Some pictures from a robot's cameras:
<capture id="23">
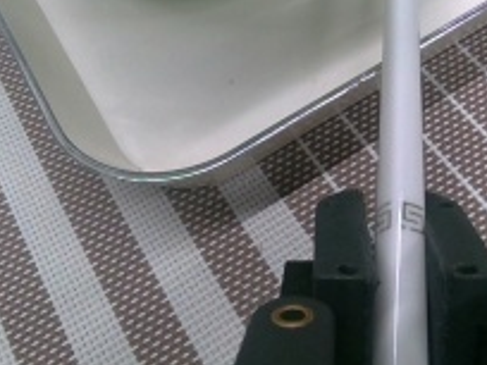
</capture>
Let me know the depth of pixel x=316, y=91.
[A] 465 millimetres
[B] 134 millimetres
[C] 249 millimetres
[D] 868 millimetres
B
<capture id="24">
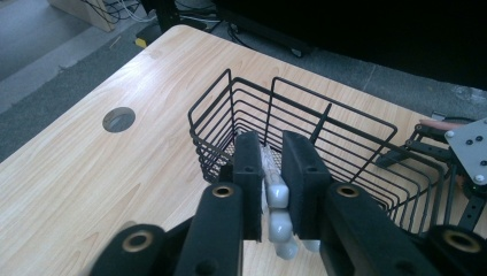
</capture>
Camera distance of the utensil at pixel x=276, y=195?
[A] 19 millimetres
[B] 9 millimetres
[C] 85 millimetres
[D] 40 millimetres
C
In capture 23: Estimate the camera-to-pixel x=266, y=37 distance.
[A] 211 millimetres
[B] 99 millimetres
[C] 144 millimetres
C
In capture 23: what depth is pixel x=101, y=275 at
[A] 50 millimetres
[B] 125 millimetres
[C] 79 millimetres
B
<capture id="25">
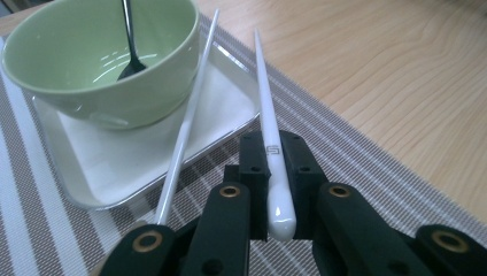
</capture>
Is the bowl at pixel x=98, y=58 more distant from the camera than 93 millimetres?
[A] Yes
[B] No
A
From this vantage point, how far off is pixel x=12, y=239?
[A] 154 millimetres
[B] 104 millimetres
A
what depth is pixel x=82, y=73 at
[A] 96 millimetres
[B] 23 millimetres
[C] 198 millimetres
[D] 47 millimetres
C
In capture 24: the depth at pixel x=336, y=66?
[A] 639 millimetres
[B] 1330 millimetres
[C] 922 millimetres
B
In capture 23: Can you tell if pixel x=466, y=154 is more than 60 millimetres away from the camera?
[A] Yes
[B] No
A
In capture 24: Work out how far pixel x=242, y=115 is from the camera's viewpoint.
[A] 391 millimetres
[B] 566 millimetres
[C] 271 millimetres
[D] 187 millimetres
A
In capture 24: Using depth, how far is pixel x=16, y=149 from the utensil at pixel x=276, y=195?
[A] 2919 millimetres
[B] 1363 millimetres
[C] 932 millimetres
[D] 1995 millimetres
B
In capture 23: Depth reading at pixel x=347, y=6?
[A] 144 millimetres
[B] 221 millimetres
A
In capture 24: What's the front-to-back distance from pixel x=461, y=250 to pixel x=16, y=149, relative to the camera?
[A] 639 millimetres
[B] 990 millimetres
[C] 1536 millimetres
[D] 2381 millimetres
B
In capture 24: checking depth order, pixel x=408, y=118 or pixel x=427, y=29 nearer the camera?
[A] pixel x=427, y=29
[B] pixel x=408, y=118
B
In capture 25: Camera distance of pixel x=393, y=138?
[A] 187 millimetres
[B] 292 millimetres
A
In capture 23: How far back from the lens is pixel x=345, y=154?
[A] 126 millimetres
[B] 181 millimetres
A
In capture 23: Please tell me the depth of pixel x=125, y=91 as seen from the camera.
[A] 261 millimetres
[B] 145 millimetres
B
